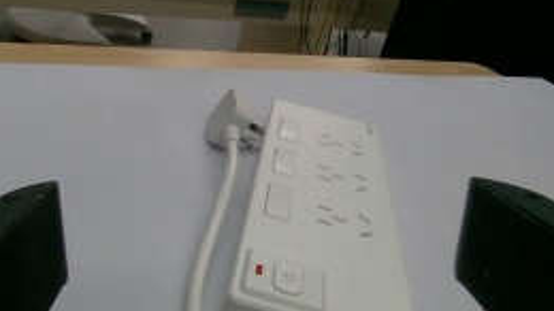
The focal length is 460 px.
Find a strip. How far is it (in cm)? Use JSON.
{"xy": [318, 239], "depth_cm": 24.1}
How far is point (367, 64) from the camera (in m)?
0.628
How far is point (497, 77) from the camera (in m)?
0.640
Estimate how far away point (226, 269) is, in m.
0.244
